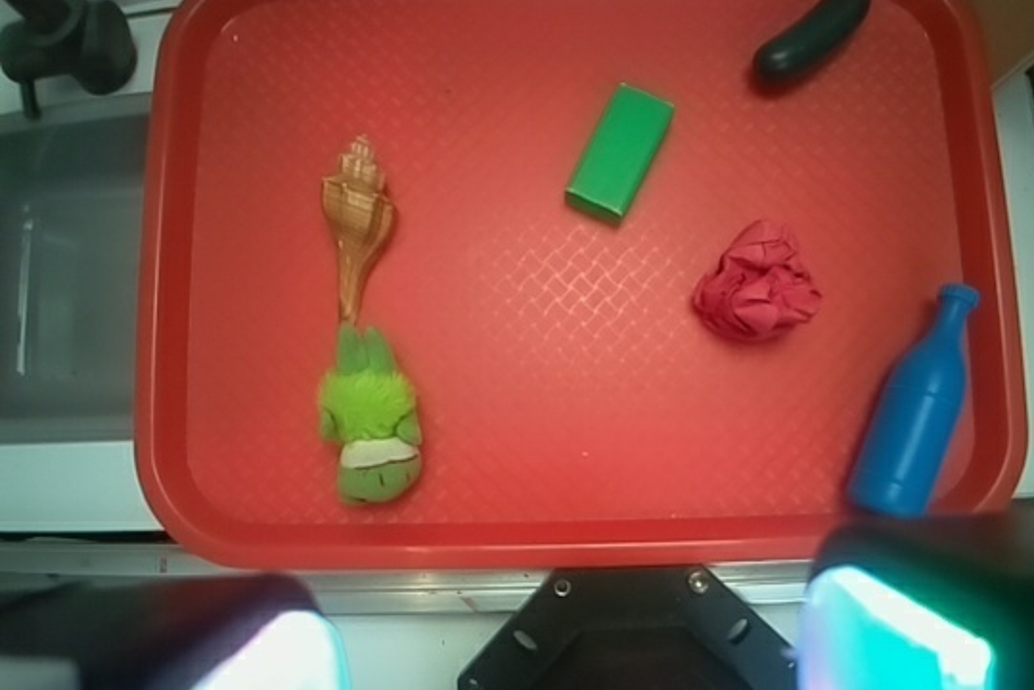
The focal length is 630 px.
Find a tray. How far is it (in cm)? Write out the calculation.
Location: (192, 269)
Edge pixels: (142, 259), (1008, 244)
Apparent span = sqrt((1008 - 142)^2 + (259 - 244)^2) = 866 px
Actual span ≈ 41.3 cm
Distance = focal length * actual span / apparent span = 630 * 41.3 / 866 = 30.0 cm
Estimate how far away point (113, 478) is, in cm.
29.5
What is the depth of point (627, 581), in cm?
28.3
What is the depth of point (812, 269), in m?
0.308
